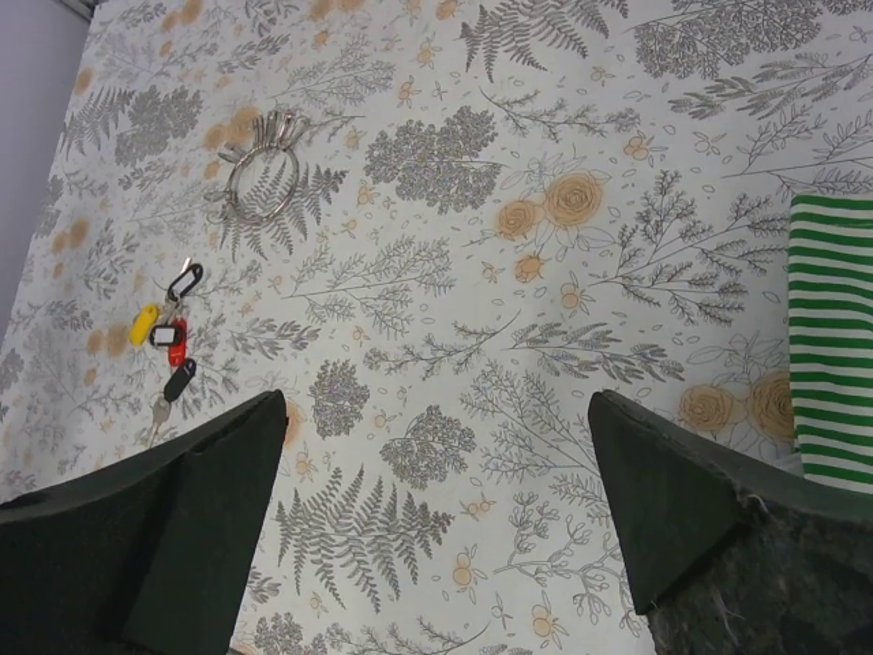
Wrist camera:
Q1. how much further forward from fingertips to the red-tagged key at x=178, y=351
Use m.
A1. About 0.236 m

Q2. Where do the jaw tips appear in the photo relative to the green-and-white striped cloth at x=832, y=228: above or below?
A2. Below

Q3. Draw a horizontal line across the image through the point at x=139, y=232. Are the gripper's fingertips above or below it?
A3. Below

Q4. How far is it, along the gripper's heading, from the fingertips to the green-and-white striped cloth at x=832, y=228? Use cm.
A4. About 14.0 cm

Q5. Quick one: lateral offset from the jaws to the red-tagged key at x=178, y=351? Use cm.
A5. 25.6 cm to the left

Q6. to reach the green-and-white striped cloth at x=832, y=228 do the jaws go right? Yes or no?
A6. Yes

